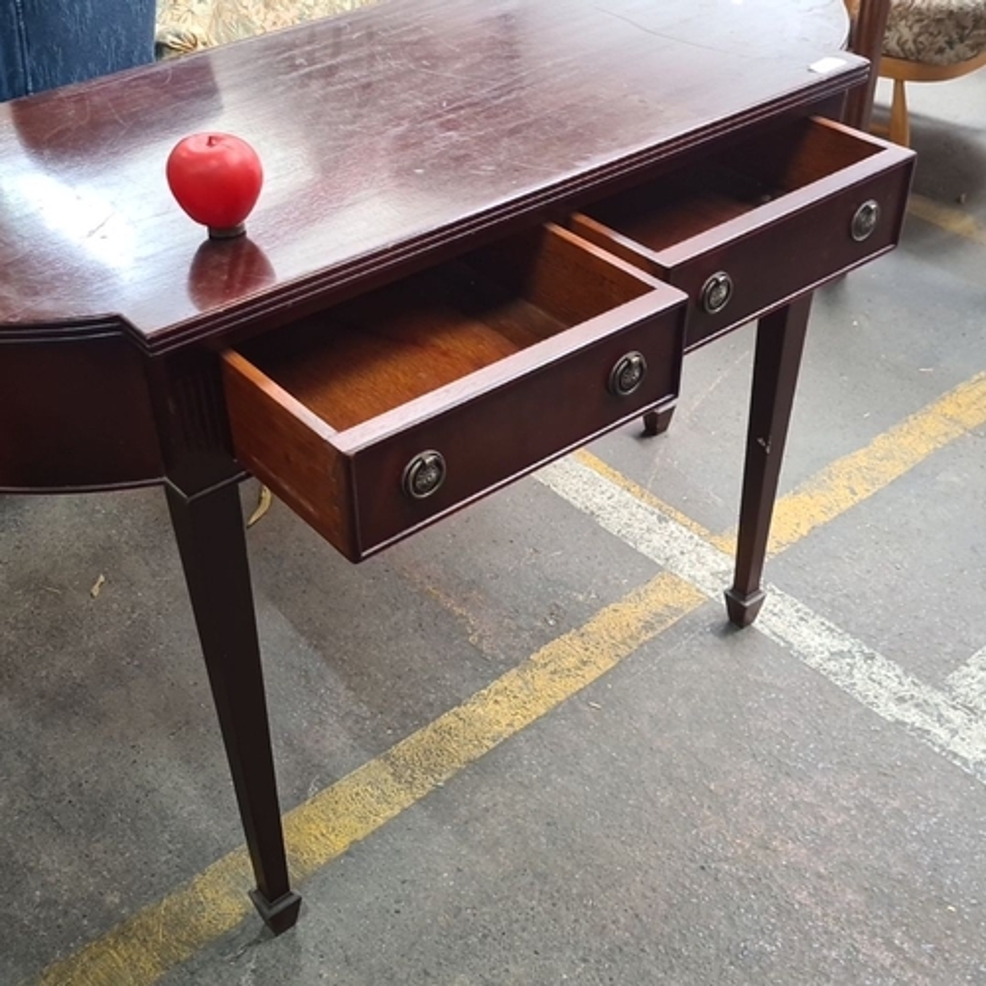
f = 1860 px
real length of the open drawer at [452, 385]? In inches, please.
15.7
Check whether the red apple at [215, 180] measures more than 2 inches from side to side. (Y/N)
Y
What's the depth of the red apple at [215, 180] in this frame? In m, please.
1.505
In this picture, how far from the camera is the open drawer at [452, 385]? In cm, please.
149.2
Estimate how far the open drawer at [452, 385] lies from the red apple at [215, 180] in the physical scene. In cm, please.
25.5
